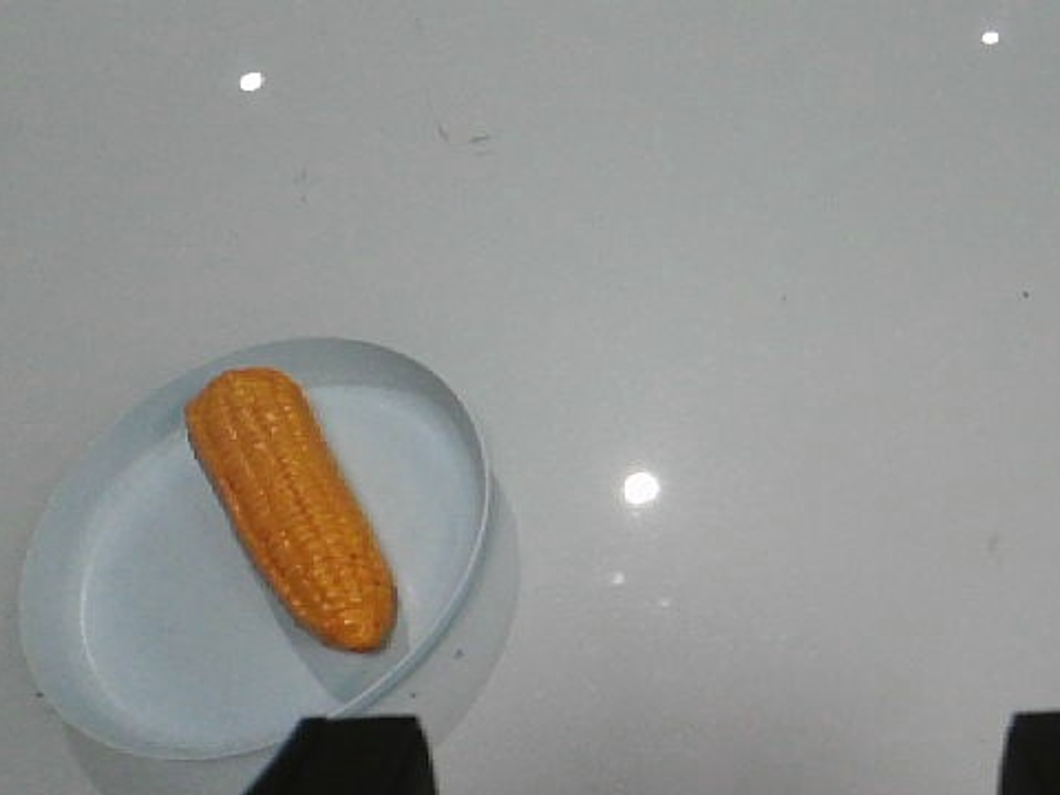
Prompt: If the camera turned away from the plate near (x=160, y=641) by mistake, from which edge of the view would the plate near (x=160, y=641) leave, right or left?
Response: left

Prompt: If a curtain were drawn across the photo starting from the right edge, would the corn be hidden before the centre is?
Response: no

